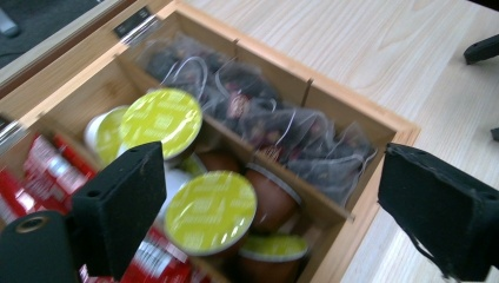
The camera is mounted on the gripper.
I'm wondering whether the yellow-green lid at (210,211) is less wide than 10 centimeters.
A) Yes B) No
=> A
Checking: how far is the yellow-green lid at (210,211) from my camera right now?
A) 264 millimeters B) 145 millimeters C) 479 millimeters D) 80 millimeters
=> B
